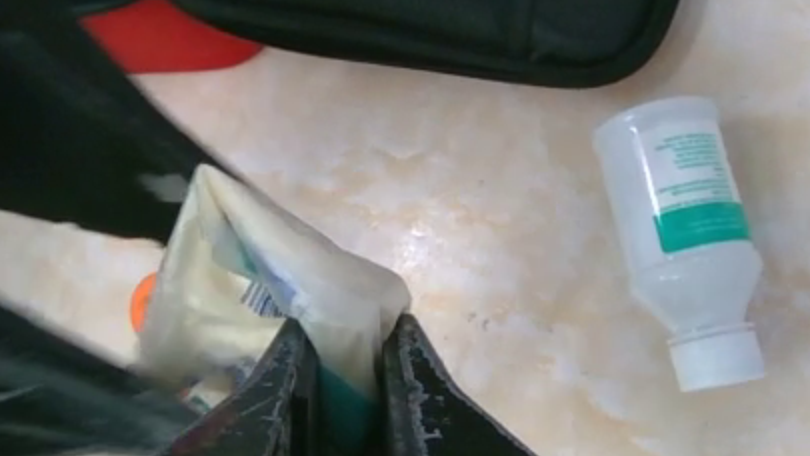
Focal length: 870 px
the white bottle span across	0.040 m
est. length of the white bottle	0.098 m
